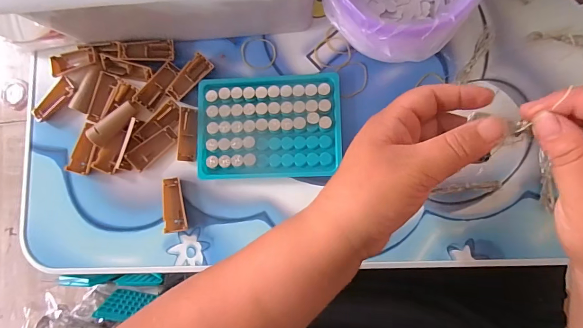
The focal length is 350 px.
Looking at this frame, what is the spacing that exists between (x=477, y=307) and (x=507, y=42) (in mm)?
259

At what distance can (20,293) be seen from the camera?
0.93 m

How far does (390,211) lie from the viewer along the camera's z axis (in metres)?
0.20

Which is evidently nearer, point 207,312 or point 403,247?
point 207,312

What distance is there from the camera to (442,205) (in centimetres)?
30.3

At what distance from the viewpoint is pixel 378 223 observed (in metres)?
0.20

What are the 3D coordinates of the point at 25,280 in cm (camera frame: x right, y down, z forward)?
(-69.1, 30.3, 93.8)

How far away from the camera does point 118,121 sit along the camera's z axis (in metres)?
0.33

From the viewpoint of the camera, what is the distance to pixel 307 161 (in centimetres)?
31.9

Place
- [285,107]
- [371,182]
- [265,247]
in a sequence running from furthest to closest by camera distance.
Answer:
[285,107] > [265,247] > [371,182]

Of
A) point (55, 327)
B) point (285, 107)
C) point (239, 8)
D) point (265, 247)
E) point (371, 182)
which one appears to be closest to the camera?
point (371, 182)

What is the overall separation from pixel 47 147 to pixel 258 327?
28.7 centimetres

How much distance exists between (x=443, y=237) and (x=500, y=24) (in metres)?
0.20

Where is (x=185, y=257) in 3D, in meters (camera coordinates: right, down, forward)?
(-0.097, 0.085, 0.324)

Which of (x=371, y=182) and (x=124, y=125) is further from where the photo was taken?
(x=124, y=125)

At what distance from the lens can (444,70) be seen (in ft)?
1.03

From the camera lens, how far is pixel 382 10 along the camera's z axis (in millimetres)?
271

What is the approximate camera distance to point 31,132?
358 mm

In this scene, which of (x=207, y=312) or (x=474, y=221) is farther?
(x=474, y=221)

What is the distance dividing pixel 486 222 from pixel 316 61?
0.683 feet

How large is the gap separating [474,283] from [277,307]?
0.802 ft

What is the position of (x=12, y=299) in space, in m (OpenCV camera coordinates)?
(-0.705, 0.344, 0.913)
